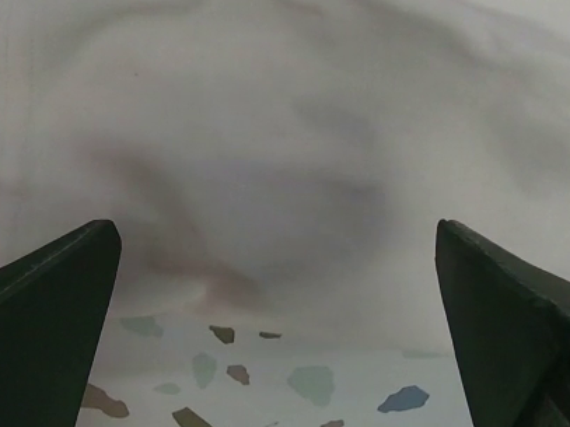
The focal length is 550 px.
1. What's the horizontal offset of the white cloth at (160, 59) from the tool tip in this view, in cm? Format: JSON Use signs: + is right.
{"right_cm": -3.3}
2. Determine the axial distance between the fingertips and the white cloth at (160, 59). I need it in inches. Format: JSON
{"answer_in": 1.6}
